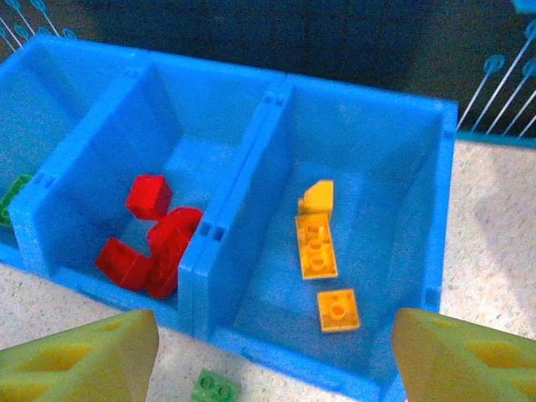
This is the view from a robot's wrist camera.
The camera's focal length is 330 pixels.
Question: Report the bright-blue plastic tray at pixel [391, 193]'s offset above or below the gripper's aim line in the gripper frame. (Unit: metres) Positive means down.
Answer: +0.074

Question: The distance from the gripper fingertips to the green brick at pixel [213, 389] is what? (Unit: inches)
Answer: 7.9

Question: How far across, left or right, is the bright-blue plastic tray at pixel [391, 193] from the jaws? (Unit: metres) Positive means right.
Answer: +0.130

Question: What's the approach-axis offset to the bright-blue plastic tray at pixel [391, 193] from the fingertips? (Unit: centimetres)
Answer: 25.7

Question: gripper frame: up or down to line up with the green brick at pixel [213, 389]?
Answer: down

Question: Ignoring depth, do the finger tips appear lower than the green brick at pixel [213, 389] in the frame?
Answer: no

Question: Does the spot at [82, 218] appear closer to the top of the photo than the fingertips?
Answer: yes

